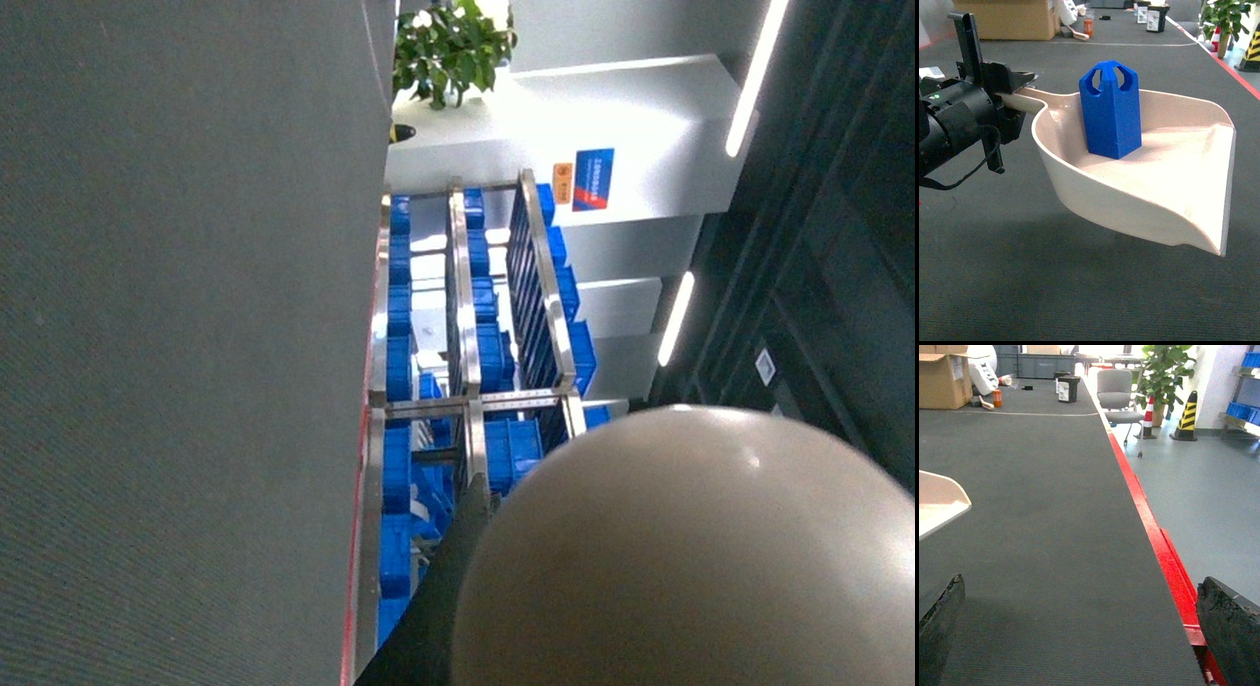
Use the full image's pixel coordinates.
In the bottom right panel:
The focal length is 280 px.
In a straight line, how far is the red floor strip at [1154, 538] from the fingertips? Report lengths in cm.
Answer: 45.0
